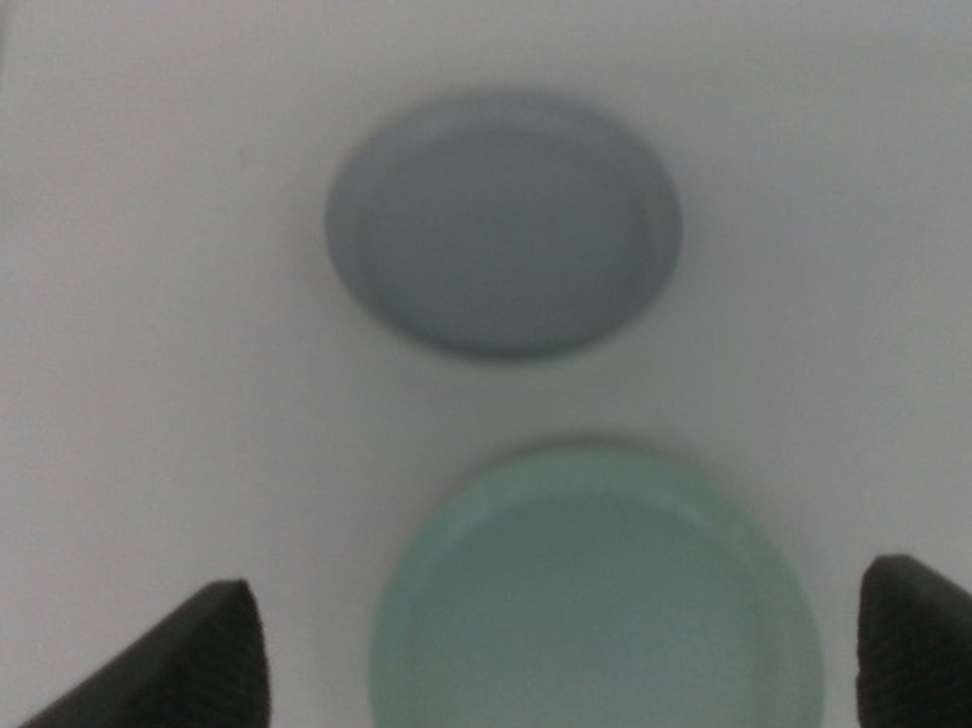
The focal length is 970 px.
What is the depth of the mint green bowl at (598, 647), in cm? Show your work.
True span ≈ 18.7 cm
Edge pixels: (380, 611), (809, 611)
Span in the image = 809 - 380 = 429 px
Depth = focal length · true span / span in the image = 970 · 18.7 / 429 = 42.3 cm
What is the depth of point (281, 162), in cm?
54.2
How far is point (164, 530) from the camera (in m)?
0.44
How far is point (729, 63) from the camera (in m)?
0.60
